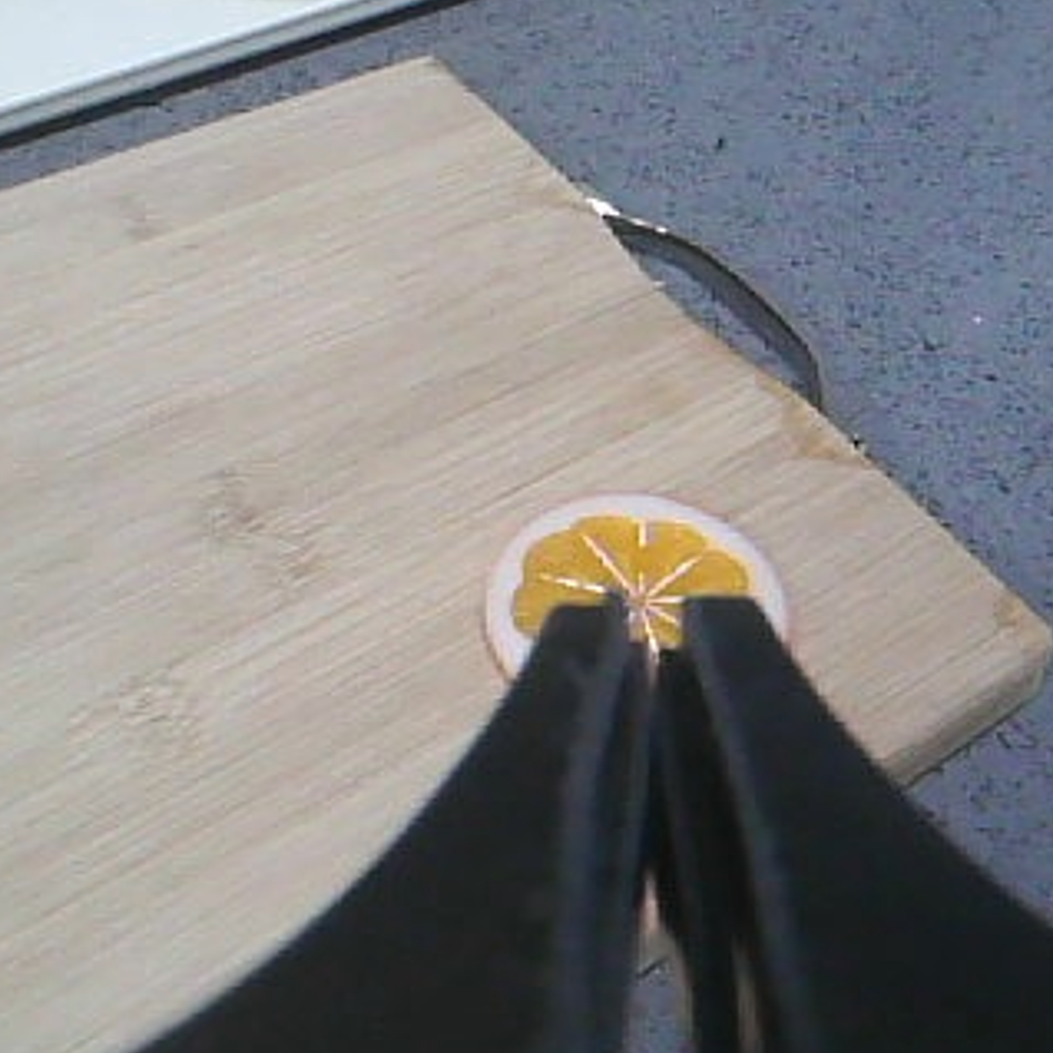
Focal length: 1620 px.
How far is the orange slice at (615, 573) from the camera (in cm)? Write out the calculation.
Real size ~ 5.4 cm
Edge pixels: (489, 593), (760, 552)
Size in the image = sqrt((760 - 489)**2 + (593 - 552)**2) = 274 px
Depth = focal length * real size / size in the image = 1620 * 5.4 / 274 = 31.9 cm
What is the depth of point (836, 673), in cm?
30.7
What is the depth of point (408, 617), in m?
0.31
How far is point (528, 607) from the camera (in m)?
0.31
